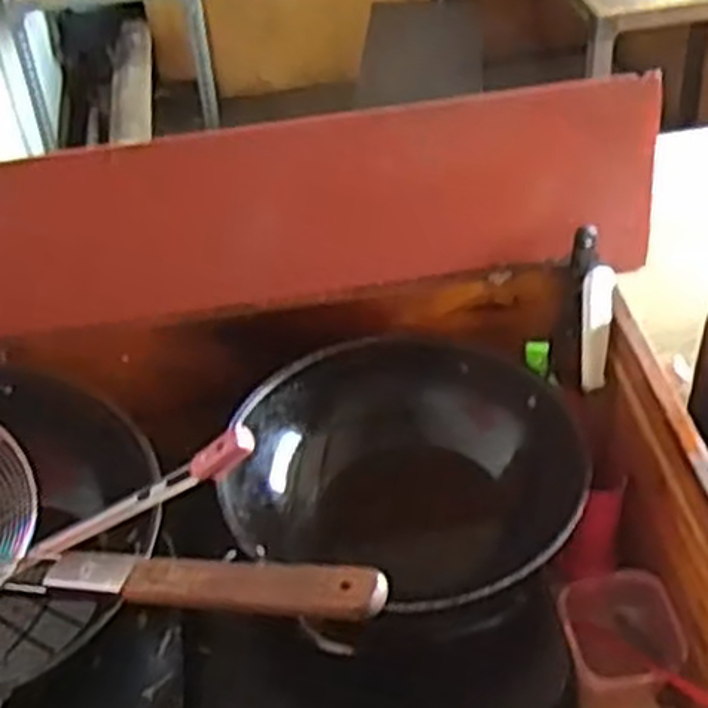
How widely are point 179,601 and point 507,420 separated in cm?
34.3

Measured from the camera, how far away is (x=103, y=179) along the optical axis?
1232 millimetres

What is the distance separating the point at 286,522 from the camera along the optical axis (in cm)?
92.0

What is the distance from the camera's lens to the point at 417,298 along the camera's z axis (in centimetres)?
104.6

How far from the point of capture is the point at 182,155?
122.4cm

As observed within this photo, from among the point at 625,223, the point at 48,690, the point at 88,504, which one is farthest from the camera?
the point at 625,223

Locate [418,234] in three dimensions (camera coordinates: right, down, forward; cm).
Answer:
(7.8, -14.4, 122.5)

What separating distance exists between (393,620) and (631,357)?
1.068 feet

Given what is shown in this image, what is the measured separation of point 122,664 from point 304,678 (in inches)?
5.99

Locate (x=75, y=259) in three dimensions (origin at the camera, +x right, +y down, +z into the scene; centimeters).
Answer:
(-34.7, -11.8, 127.8)

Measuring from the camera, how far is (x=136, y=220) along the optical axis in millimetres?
1276

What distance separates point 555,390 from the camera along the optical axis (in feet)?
3.124

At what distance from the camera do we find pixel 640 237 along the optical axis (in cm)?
102.7

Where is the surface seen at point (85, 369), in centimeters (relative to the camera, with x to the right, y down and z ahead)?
(-26.2, 1.5, 100.2)

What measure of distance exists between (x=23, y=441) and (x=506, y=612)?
0.466 meters

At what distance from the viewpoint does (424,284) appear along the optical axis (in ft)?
3.416

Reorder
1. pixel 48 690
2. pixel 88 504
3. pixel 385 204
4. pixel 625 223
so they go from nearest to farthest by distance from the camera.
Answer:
pixel 48 690
pixel 88 504
pixel 625 223
pixel 385 204

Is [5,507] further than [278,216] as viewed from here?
No

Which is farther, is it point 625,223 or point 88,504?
point 625,223

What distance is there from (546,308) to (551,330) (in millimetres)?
24

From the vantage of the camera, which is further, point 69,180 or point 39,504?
point 69,180

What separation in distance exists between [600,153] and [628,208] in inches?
2.44

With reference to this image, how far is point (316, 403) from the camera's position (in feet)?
3.215
